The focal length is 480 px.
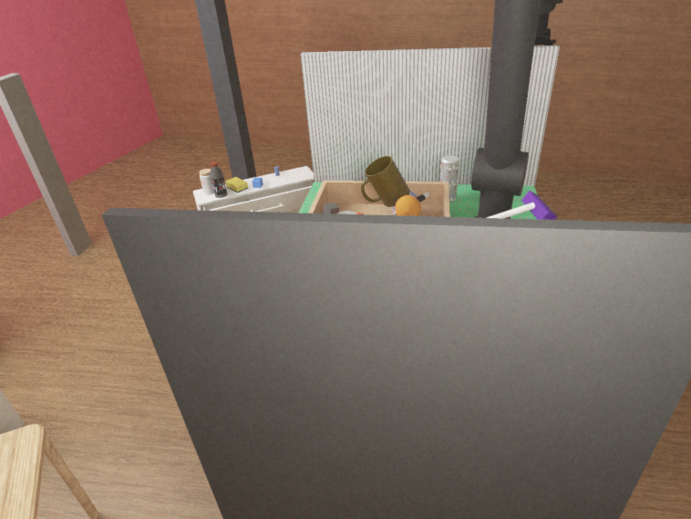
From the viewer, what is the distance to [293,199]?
2.334 meters

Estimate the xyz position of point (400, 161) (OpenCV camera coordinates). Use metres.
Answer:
(0.185, -0.328, 1.604)

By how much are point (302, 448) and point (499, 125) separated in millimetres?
785

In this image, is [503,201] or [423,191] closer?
[503,201]

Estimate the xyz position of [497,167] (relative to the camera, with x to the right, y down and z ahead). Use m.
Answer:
(0.360, -0.219, 1.129)

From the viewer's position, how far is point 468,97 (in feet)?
4.762

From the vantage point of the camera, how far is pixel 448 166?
1.401 meters

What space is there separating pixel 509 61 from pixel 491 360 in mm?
632

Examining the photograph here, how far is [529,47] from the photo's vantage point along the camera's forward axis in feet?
3.083

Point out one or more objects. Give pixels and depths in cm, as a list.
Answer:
- can [450, 174]: 141.4 cm
- mug [385, 181]: 129.3 cm

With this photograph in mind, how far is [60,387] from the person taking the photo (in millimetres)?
2078

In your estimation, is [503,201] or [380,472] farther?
[503,201]

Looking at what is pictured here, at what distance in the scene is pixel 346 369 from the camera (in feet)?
2.291

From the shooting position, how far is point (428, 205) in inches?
57.09

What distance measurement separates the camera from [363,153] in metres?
1.610

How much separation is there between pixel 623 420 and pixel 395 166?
83.6 cm

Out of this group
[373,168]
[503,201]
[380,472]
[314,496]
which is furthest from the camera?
[373,168]

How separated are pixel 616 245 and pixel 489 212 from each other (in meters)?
0.703
